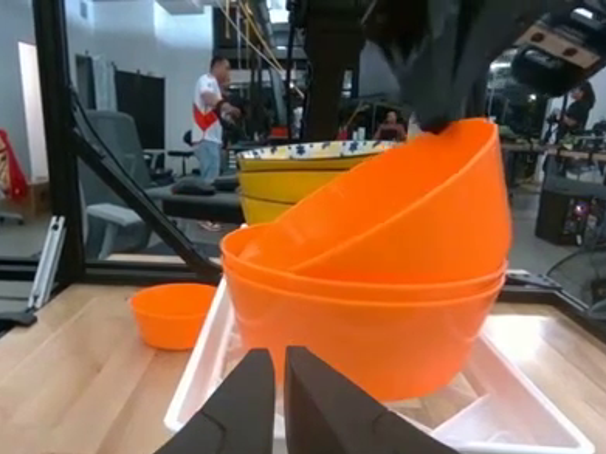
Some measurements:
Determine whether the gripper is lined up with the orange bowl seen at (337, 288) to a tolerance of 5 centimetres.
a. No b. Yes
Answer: b
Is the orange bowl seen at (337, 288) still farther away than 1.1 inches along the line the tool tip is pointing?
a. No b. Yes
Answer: b
